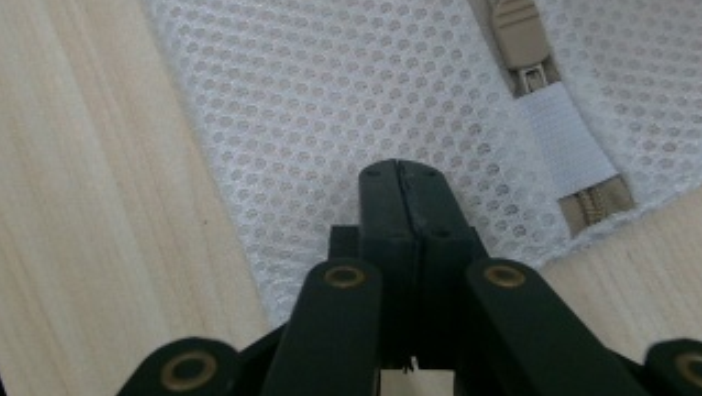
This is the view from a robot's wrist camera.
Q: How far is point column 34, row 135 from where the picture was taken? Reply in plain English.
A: It's 12.2 centimeters away.
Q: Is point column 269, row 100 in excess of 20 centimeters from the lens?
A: no
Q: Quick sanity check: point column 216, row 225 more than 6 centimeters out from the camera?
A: yes
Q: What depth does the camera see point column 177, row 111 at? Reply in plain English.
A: About 12.0 centimeters.
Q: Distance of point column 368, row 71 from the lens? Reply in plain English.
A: Estimated at 11.5 centimeters.
